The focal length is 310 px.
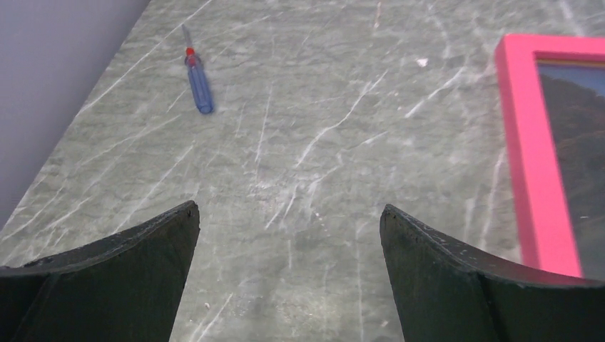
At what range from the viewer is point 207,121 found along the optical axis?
279mm

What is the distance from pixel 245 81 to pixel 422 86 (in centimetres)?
16.4

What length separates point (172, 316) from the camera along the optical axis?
0.390 ft

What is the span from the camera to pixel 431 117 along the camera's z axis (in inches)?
10.22

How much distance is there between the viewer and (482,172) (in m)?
0.231

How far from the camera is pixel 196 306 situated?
0.669 ft

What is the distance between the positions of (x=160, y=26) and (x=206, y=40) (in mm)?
67

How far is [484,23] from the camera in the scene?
309 millimetres

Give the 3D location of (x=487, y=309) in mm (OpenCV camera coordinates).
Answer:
(39, 28, 63)

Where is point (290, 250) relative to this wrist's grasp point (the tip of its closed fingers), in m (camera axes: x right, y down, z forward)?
(-0.002, 0.037, 0.067)

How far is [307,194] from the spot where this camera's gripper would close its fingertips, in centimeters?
8.7

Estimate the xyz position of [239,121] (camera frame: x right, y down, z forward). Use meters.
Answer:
(-0.056, -0.046, 0.275)

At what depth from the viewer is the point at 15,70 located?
0.879 feet

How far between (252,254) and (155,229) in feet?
0.391

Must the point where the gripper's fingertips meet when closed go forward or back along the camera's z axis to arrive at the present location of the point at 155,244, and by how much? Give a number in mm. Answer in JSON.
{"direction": "back", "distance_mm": 45}

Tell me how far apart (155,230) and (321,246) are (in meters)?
0.132

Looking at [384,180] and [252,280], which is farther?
[384,180]

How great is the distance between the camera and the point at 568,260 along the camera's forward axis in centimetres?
18.0

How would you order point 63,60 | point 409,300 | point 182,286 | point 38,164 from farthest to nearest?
point 63,60 → point 38,164 → point 182,286 → point 409,300

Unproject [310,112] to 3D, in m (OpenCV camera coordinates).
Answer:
(0.008, -0.053, 0.272)

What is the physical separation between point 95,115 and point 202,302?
216 mm

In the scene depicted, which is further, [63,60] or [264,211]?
[63,60]

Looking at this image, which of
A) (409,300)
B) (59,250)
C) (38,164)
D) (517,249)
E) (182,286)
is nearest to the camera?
(409,300)

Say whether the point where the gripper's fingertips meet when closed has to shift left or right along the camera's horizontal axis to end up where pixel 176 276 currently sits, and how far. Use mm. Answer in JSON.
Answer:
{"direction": "left", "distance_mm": 44}

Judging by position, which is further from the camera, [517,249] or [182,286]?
[517,249]

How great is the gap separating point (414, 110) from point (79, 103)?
33.1cm

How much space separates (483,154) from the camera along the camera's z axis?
0.781 feet
